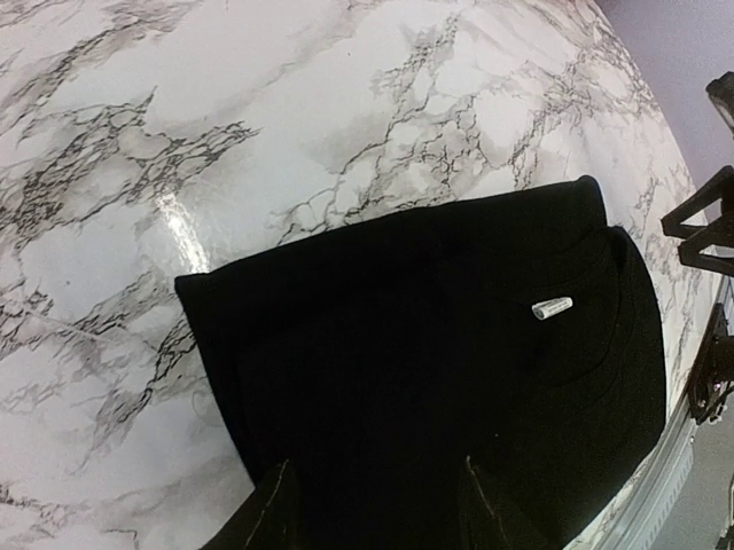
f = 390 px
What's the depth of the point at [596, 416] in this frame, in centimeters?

21.7 centimeters.

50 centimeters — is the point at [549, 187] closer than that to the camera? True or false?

True

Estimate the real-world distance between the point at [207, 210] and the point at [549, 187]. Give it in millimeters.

Straight line: 205 millimeters.

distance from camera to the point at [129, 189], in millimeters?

Looks like 142 millimeters.

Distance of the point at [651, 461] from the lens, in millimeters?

That's 287 millimeters.

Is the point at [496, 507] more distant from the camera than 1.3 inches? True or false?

True

